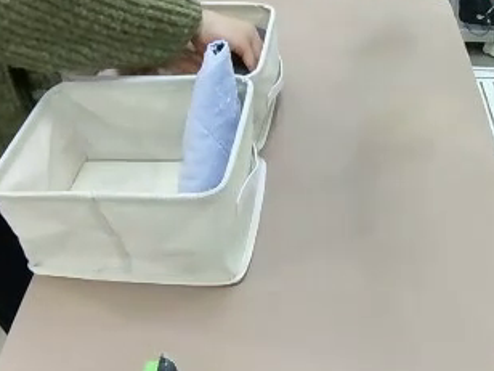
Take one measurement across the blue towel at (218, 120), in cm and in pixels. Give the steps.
Physical size ≈ 5.9 cm
Endpoints: (187, 114), (238, 124)
Size in the image = √((238 - 187)² + (124 - 114)²) = 52 px
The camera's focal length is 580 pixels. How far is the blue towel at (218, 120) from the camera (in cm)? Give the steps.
Depth = focal length · physical size / size in the image = 580 · 5.9 / 52 = 65.8 cm
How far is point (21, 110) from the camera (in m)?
0.78
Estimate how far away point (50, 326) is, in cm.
62.0
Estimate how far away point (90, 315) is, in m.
0.63
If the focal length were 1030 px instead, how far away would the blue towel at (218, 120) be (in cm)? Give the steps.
Depth = focal length · physical size / size in the image = 1030 · 5.9 / 52 = 116.9 cm
